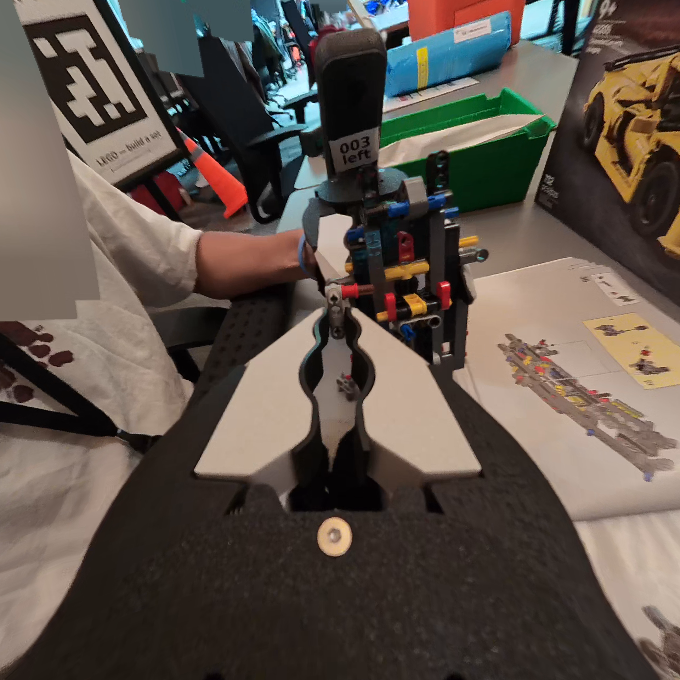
<question>Give the 3D distance separating pixel (290, 142) and pixel (488, 164).</question>
<answer>I'd say 139.2 in.</answer>
<question>Determine the distance from pixel (324, 359) to pixel (100, 192).</question>
<answer>It comes to 12.6 in.</answer>
<question>Pixel (521, 315) and pixel (232, 208): how much farther off is the second one?</question>
<answer>Pixel (232, 208) is farther by 80.8 in.</answer>
